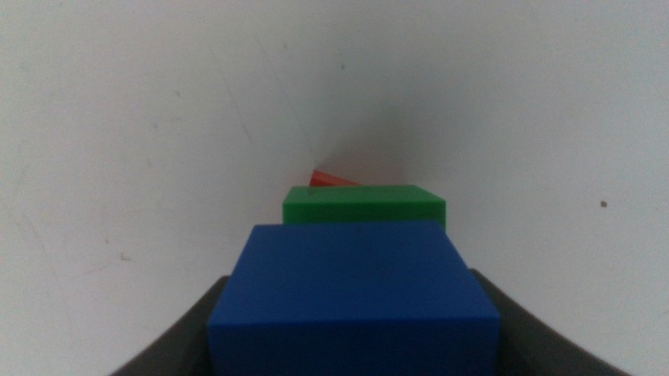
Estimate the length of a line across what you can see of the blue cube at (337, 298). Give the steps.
Actual size ≈ 5.5 cm
Opposite edges: (219, 299), (487, 297)
Size in pixels = √((487 - 219)² + (299 - 297)²) = 268 px
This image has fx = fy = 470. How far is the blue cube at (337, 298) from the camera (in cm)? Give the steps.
Depth = focal length · actual size / size in pixels = 470 · 5.5 / 268 = 9.6 cm
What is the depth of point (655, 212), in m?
0.242
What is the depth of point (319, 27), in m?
0.229
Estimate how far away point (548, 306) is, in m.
0.246
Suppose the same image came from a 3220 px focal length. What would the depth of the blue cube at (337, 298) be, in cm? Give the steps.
Depth = focal length · actual size / size in pixels = 3220 · 5.5 / 268 = 66.1 cm
